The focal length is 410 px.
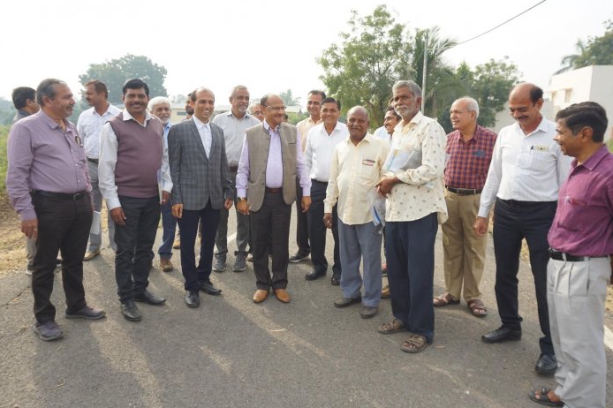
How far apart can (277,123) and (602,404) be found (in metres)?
3.50

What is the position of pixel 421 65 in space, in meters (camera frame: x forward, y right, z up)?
(22.03, 6.14, 7.38)

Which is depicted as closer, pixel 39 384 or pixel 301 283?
pixel 39 384

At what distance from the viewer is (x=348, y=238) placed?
433 cm

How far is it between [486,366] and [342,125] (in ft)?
10.4

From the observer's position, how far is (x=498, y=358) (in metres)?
3.35

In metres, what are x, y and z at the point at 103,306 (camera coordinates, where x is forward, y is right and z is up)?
(4.21, -2.07, -1.05)

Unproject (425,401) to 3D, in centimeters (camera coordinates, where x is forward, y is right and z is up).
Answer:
(279, 79, -132)

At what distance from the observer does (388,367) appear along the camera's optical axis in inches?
126

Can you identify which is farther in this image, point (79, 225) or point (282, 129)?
point (282, 129)

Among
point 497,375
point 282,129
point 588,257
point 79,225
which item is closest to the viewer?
point 588,257

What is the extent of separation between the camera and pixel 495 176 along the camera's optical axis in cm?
375

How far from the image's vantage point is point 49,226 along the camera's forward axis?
3.48m

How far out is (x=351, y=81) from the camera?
24366 mm

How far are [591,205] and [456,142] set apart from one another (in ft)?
6.79

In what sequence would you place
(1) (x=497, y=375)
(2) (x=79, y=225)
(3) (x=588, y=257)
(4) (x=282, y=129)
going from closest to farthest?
(3) (x=588, y=257)
(1) (x=497, y=375)
(2) (x=79, y=225)
(4) (x=282, y=129)

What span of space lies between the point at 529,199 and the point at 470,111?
53.1 inches

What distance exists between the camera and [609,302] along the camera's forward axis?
179 inches

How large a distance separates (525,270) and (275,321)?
356 cm

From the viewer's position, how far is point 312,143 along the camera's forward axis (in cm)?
530

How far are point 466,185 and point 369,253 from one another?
125cm

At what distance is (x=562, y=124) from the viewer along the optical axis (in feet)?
8.47

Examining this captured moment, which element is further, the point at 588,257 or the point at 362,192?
the point at 362,192
